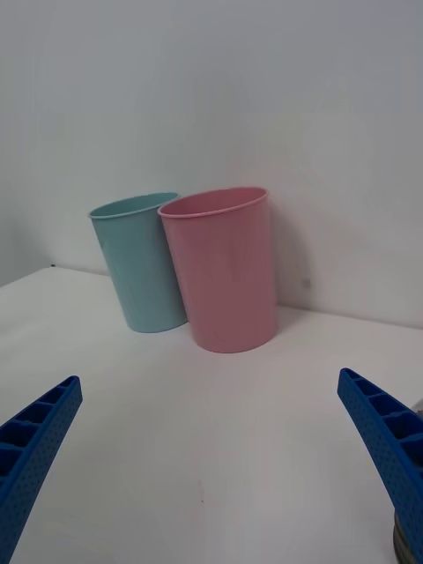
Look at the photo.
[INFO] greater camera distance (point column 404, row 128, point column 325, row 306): Point column 325, row 306.
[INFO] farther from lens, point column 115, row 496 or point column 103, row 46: Point column 103, row 46.
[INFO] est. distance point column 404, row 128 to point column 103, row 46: 54 centimetres.
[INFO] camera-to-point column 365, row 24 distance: 39 centimetres.
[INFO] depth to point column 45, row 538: 32 centimetres.
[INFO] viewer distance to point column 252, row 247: 47 centimetres.
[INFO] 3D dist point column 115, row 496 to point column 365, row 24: 58 centimetres.
